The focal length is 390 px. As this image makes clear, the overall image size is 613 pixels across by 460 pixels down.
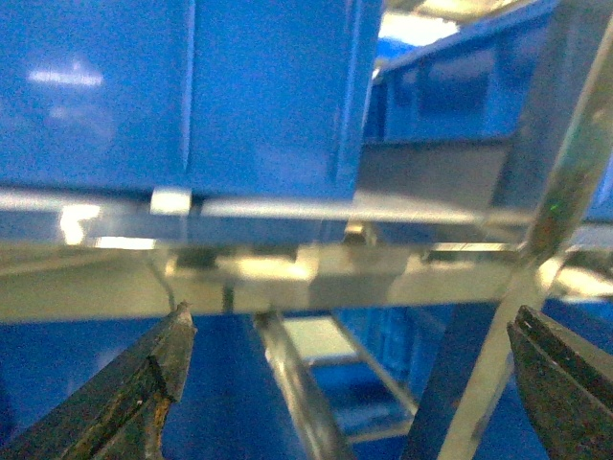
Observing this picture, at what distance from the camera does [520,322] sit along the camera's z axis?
95mm

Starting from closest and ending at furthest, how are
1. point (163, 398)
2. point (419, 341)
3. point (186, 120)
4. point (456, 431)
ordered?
point (163, 398) → point (186, 120) → point (456, 431) → point (419, 341)

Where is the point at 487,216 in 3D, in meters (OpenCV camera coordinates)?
(0.111, -0.015, 0.248)

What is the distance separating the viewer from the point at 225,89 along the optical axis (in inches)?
8.70

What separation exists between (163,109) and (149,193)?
6.2 cm

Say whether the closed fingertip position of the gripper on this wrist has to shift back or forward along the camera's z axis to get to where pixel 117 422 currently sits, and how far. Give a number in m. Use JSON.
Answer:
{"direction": "back", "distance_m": 0.034}

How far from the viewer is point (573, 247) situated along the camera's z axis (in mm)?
236

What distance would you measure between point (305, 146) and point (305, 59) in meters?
0.053

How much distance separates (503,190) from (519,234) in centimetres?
3.2

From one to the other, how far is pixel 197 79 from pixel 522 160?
0.202 m

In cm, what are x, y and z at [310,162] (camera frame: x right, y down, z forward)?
(-0.3, -5.0, 25.4)

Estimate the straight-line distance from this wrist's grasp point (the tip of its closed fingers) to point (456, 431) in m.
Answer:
0.244

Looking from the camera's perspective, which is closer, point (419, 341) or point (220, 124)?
point (220, 124)

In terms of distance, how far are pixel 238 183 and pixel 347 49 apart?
11.9cm

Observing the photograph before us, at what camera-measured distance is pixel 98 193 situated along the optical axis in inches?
9.41

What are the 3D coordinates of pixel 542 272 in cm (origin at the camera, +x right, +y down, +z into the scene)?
(14.1, 2.1, 23.7)

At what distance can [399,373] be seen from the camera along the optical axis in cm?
75.2

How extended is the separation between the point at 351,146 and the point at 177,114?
11.0 cm

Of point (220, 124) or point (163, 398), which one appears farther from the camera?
point (220, 124)

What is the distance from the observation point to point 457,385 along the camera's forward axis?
0.274 m

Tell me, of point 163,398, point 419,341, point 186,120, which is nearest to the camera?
point 163,398

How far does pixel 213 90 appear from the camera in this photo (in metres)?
0.220

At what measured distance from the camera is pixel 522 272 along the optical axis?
9.20 inches

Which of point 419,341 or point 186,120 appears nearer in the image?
point 186,120

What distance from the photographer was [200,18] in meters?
0.223

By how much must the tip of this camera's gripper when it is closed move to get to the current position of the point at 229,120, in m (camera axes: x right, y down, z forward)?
(-0.059, -0.093, 0.127)

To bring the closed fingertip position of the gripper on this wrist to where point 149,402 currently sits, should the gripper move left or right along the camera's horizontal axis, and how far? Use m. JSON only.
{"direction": "left", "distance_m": 0.042}
